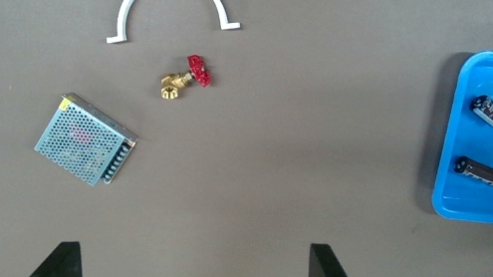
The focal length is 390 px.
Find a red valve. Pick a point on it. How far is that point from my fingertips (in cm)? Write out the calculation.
Where the fingertips would meet: at (195, 264), depth ≈ 16.4 cm
Red valve: at (197, 65), depth ≈ 56.2 cm
Forward = object depth − fingertip depth = 56.2 − 16.4 = 39.8 cm
Right of the fingertips ≈ -2.1 cm
Down from the fingertips ≈ -14.0 cm
Distance = √(forward² + right² + down²) = √(39.8² + (-2.1)² + (-14.0)²) = 42.2 cm
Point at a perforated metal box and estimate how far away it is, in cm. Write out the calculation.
Position in the image: (82, 138)
Edges: (51, 119), (122, 164)
Span in the image = √((122 − 51)² + (164 − 119)²) = 84 px
Physical span ≈ 12.7 cm
Distance from the camera = focal length × physical span ÷ span in the image = 390 × 12.7 ÷ 84 = 59.0 cm
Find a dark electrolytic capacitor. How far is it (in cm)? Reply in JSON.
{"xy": [467, 166], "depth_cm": 59.2}
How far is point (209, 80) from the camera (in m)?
0.580
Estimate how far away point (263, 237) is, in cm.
65.7
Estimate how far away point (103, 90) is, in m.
0.613
